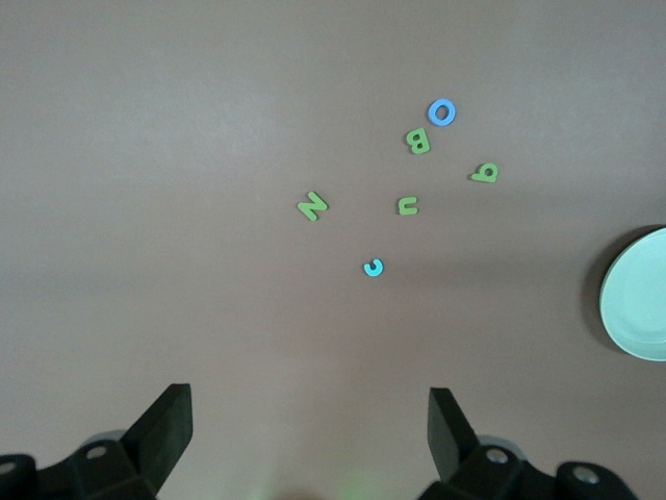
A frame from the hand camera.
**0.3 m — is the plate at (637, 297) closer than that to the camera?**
Nope.

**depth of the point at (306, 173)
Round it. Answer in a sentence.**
The range from the camera to the point at (306, 173) is 0.55 m.

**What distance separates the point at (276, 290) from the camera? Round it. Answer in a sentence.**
The point at (276, 290) has a depth from the camera of 0.59 m.

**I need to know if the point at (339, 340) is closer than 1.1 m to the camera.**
Yep.

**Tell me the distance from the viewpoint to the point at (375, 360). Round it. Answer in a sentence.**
The point at (375, 360) appears at a camera distance of 0.61 m.

